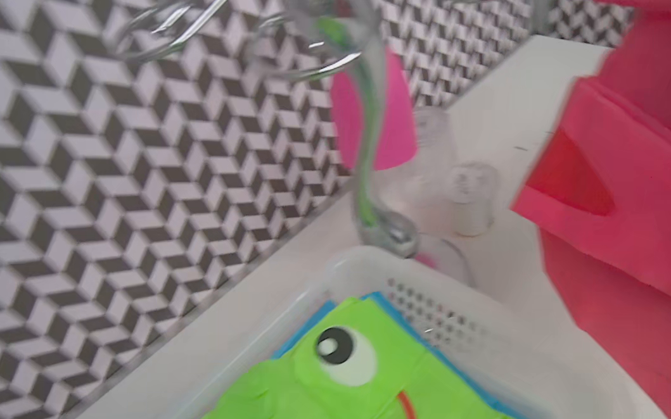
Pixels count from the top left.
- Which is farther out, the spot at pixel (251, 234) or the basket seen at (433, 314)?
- the spot at pixel (251, 234)
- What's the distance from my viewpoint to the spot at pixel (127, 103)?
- 433 mm
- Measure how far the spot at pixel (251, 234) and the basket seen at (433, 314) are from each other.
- 298 mm
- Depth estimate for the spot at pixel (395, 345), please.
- 318 mm
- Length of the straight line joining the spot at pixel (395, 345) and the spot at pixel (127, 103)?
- 319 mm
